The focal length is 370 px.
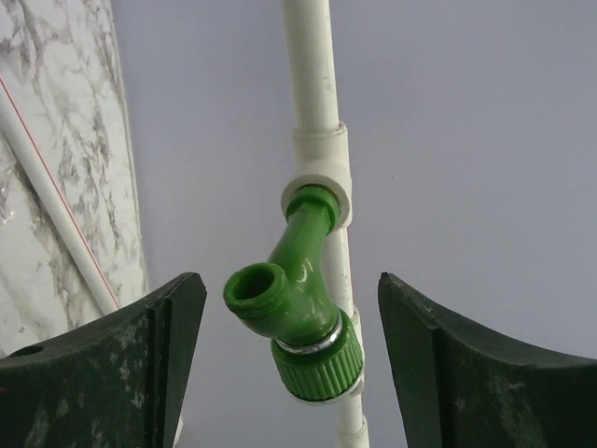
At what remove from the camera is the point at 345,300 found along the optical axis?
263mm

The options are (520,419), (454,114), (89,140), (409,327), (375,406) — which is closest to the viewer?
(520,419)

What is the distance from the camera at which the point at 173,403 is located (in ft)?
0.367

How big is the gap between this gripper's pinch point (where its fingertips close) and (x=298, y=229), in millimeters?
22

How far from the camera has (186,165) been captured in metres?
0.710

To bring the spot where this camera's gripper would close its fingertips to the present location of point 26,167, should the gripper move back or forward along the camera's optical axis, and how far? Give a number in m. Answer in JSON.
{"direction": "forward", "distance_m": 0.291}

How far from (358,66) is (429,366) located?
2.167ft

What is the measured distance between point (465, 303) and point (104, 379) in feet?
2.272

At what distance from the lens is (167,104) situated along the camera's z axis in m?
0.704

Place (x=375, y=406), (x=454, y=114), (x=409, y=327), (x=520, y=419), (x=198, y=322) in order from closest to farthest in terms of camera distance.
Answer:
(x=520, y=419)
(x=409, y=327)
(x=198, y=322)
(x=454, y=114)
(x=375, y=406)

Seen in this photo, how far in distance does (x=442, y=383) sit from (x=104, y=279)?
57.0 cm

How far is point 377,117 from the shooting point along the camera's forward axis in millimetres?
658

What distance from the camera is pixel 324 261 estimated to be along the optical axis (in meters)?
0.241

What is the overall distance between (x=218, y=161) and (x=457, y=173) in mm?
441

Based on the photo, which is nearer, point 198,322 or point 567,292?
point 198,322

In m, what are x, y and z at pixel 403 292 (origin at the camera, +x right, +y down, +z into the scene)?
(0.031, 0.020, 0.112)

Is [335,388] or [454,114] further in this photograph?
[454,114]

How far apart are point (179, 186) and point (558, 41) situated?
718mm

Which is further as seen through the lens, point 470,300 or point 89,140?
point 470,300

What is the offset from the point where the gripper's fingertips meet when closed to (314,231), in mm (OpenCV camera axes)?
(12, -18, 14)

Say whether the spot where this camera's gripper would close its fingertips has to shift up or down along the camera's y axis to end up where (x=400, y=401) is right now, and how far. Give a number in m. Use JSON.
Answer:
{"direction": "down", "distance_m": 0.031}

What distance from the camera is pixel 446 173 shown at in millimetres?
651

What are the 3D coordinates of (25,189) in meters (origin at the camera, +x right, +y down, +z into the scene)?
(-0.346, -0.046, 0.453)

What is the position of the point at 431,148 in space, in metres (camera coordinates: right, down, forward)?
(0.232, -0.139, 0.650)

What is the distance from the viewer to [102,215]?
600 mm

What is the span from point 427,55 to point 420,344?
0.670 metres

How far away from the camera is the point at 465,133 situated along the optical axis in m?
0.641
